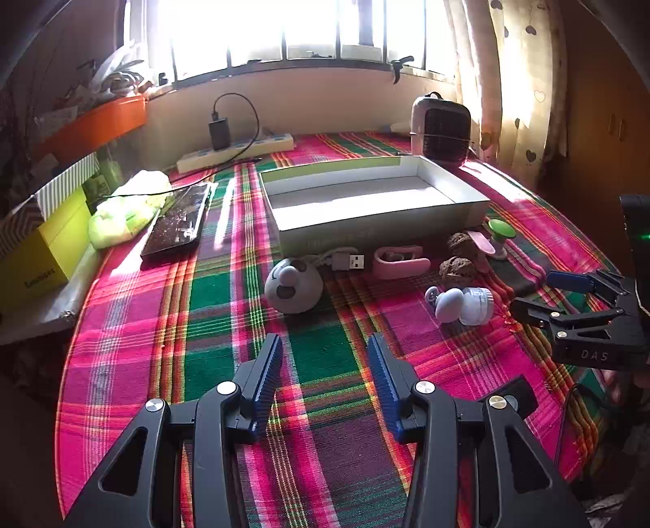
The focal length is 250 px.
1. Quick one: depth of the power strip (millimeters)? Just the number.
435
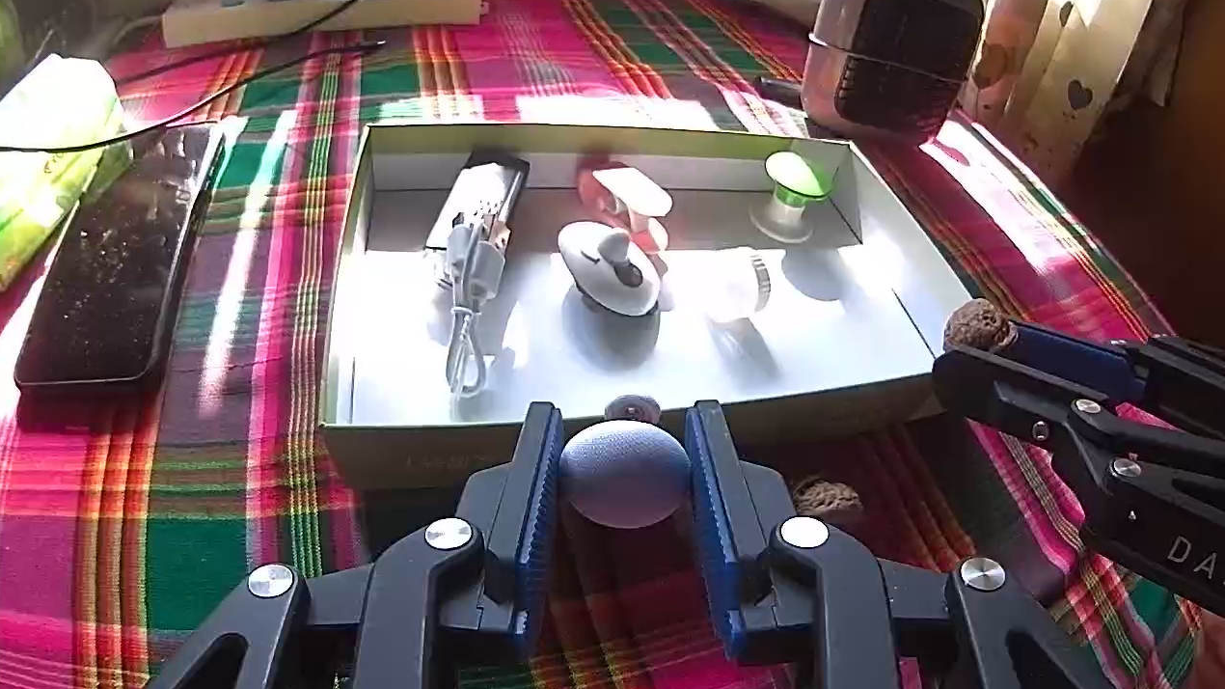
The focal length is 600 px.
2. Quick one: depth of the white round lid (millimeters)? Just the number.
213
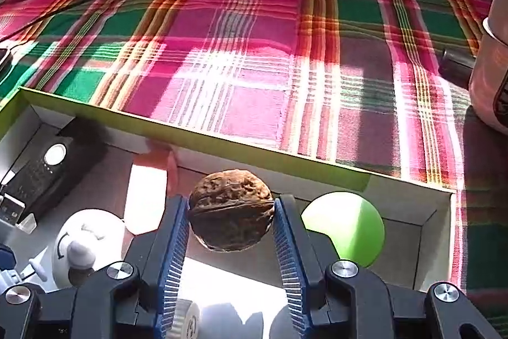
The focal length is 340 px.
3. Quick one: depth of the walnut (millimeters)? Just the number.
110
